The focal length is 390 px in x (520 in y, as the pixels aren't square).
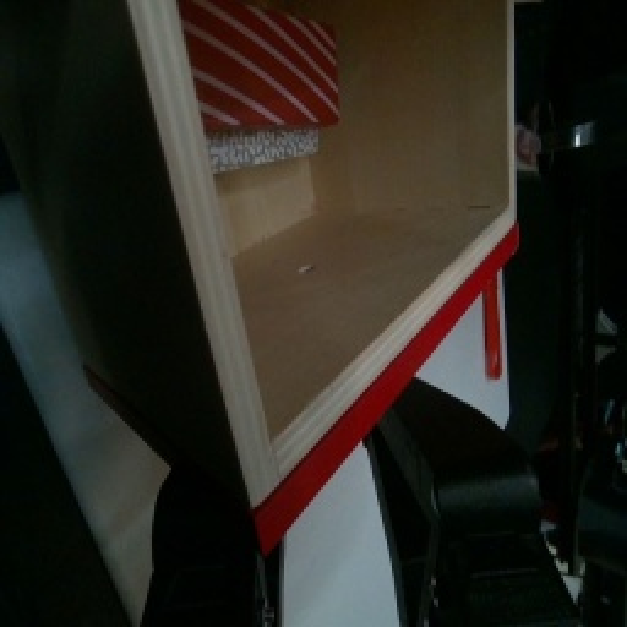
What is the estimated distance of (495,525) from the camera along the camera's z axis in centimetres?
7.1

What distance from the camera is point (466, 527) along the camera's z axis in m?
0.071

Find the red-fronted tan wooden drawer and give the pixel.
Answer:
(368,246)

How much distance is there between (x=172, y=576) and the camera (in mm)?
69

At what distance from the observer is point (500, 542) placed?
71 mm
